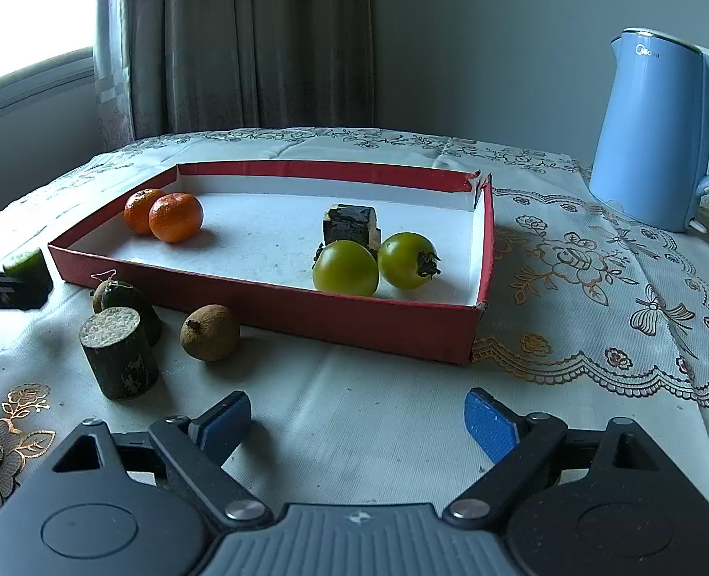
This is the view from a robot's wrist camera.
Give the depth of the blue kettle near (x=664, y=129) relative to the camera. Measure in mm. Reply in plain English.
The estimated depth of the blue kettle near (x=664, y=129) from the camera is 284 millimeters.
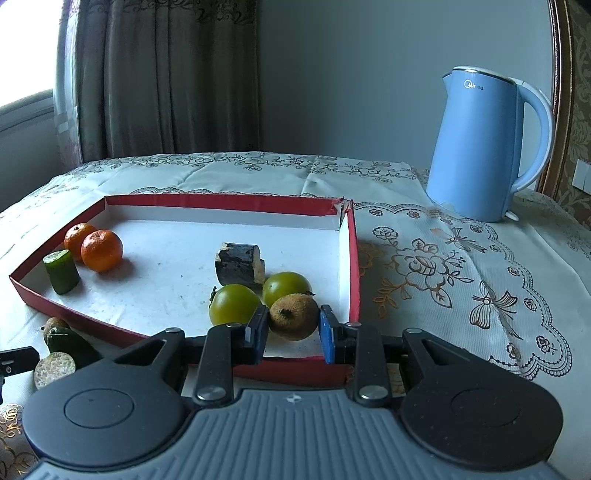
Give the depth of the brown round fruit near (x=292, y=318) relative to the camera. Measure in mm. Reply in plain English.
The estimated depth of the brown round fruit near (x=292, y=318) from the camera is 127 millimeters.
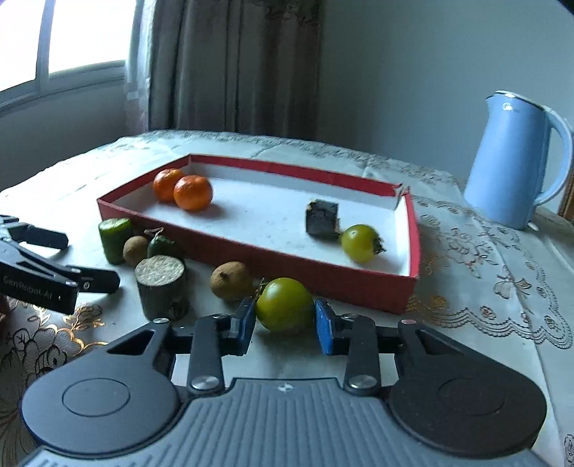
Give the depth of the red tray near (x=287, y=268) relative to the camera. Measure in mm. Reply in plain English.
The estimated depth of the red tray near (x=287, y=268) from the camera is 184 millimeters.
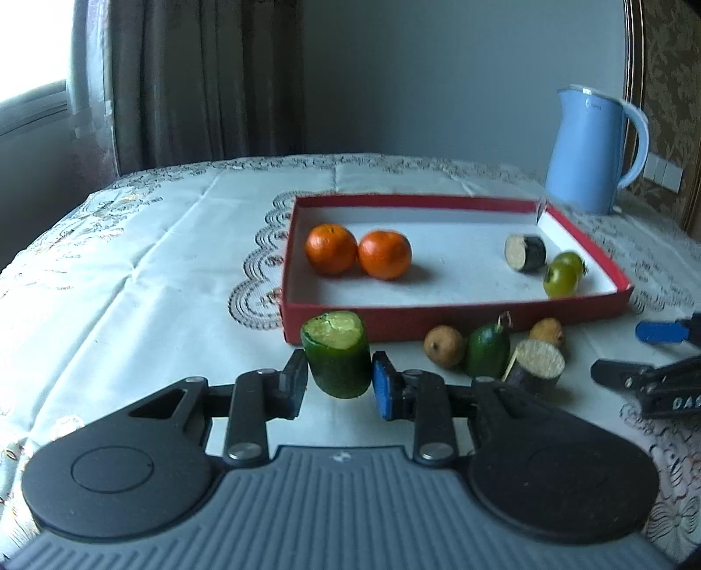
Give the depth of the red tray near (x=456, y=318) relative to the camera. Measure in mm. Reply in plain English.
The estimated depth of the red tray near (x=456, y=318) from the camera is 198 millimeters.
